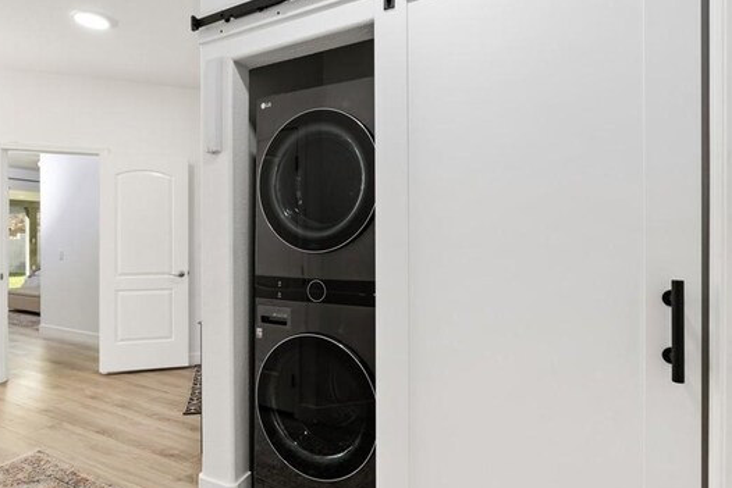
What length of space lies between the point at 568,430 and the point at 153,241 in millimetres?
4091

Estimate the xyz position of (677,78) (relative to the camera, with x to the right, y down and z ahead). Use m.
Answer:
(0.76, -0.41, 1.16)

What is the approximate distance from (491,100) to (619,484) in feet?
3.71

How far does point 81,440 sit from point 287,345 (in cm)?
180

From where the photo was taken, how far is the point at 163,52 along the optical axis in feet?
12.2

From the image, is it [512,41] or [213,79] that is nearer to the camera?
[512,41]

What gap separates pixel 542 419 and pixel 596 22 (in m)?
1.11

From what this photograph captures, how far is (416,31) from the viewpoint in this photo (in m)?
1.55

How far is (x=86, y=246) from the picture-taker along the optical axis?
19.1 feet

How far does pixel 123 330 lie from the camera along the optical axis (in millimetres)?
4268

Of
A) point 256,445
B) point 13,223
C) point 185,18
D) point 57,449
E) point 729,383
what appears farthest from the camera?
point 13,223

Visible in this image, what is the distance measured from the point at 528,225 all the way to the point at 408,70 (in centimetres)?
65

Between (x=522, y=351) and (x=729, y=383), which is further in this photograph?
(x=522, y=351)

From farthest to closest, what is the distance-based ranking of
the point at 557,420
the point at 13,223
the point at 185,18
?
1. the point at 13,223
2. the point at 185,18
3. the point at 557,420

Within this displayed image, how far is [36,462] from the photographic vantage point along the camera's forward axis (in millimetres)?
2475

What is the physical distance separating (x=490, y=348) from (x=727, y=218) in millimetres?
684

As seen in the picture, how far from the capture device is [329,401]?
184cm

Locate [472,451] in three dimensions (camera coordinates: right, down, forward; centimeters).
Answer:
(33, 65, 147)

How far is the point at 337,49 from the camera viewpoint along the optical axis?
1845mm

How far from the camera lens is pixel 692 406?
116 cm

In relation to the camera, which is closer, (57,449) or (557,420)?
(557,420)

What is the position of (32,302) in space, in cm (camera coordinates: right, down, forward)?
(-575, 101, 797)

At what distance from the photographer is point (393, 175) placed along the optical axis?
159 centimetres
